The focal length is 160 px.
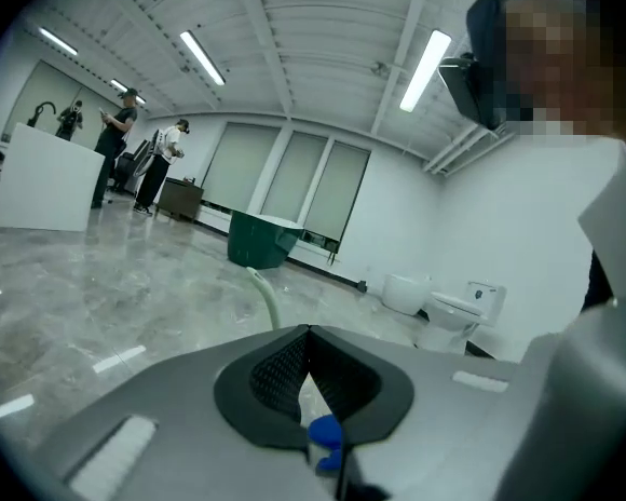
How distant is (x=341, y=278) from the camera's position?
9.049 ft

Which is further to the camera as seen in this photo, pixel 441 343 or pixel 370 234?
pixel 370 234

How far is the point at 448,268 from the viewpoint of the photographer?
1.960 metres

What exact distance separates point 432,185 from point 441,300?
8.971 ft

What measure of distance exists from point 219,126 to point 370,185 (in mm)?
3674

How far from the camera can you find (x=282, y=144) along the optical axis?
286.7 cm

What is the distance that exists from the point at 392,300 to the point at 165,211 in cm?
442.5

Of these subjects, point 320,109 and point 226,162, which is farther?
point 226,162

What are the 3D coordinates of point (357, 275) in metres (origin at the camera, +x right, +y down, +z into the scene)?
(0.777, 0.440, 2.747)

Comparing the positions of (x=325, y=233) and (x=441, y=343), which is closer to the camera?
(x=441, y=343)

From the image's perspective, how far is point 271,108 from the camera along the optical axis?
2.677m

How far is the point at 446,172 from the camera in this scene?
7.864 feet

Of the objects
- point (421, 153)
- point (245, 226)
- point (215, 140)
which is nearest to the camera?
point (245, 226)

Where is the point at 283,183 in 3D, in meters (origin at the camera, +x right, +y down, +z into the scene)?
(-0.572, -1.313, 2.986)

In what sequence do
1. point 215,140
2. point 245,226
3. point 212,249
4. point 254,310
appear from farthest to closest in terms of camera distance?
point 215,140 > point 212,249 > point 245,226 > point 254,310

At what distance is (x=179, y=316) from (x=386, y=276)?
2.346 m

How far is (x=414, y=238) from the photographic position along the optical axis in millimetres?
2651

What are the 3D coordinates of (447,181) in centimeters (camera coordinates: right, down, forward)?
(253.0, -128.6, 242.6)

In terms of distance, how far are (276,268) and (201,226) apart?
87.93 inches

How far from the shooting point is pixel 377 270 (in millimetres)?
2719

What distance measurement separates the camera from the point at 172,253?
3.534 ft

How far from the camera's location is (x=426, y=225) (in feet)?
8.607

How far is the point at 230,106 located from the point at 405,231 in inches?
181.13
